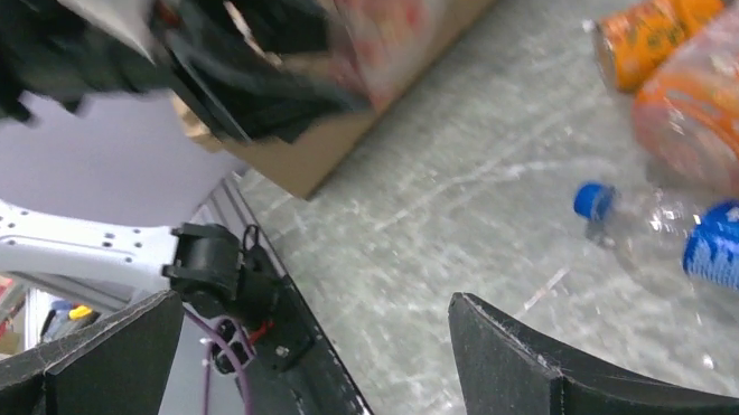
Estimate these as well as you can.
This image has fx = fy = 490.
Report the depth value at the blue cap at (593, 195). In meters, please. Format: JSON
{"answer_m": 0.386}
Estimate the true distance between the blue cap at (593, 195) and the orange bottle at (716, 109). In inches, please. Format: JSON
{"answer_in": 3.8}
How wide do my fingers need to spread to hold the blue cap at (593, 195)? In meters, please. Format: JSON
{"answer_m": 0.028}
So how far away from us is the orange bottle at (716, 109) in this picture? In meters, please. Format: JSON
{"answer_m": 0.324}
